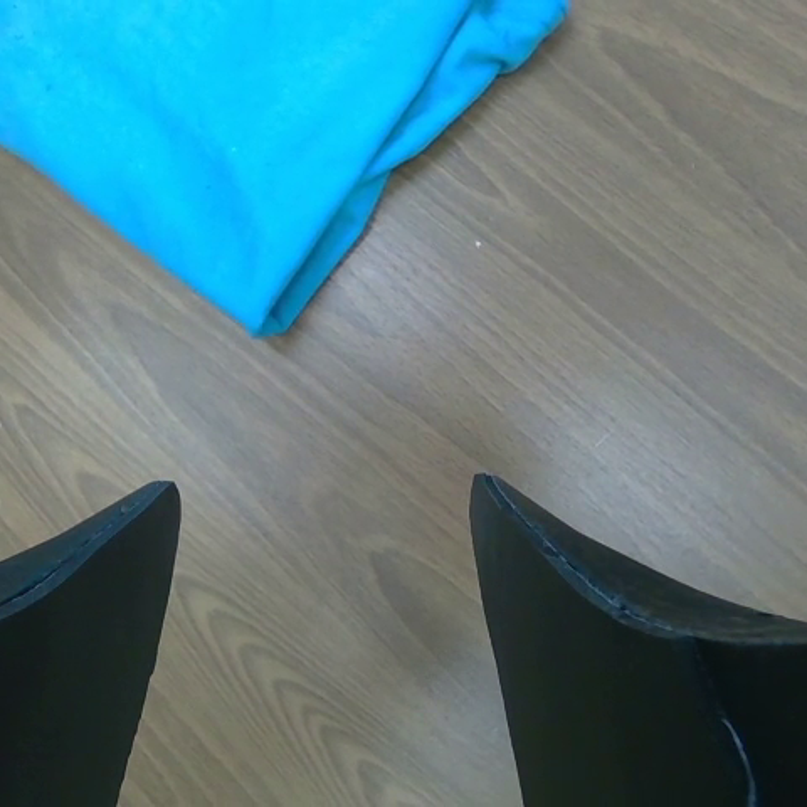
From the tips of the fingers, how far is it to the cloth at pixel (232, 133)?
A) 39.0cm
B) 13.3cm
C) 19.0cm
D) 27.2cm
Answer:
C)
